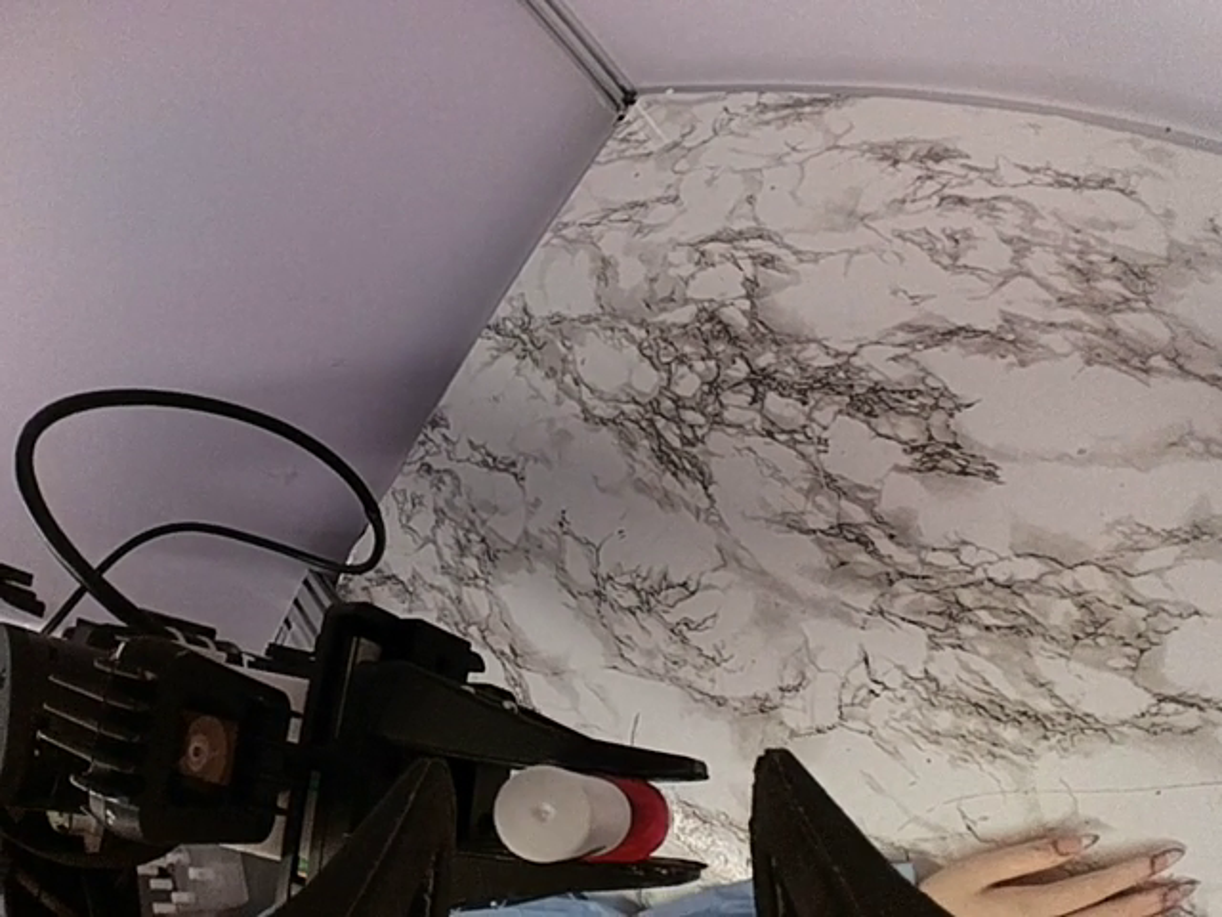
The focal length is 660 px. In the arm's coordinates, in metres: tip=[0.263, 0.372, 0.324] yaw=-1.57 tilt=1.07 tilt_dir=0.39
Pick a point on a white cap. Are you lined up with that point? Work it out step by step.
White cap: at (554, 812)
Spot straight below the gripper: (911, 758)
Error right in the image ≈ -0.021 m
Error up in the image ≈ -0.005 m
Image right, in the arm's axes = (cos(yaw), sin(yaw)) = (cos(-1.57), sin(-1.57)) = (0.001, -1.000)
Image up, in the arm's axes = (-sin(yaw), cos(yaw)) = (1.000, 0.001)
Move = error right × image right + error up × image up = -0.021 × (0.001, -1.000) + (-0.005) × (1.000, 0.001) = (-0.005, 0.021) m
New position = tip + move = (0.263, 0.372) + (-0.005, 0.021) = (0.258, 0.393) m
Distance to move = √((-0.005)² + 0.021²) = 0.022 m
Lined up (within 0.02 m)? 0.022 ≥ 0.02, so no
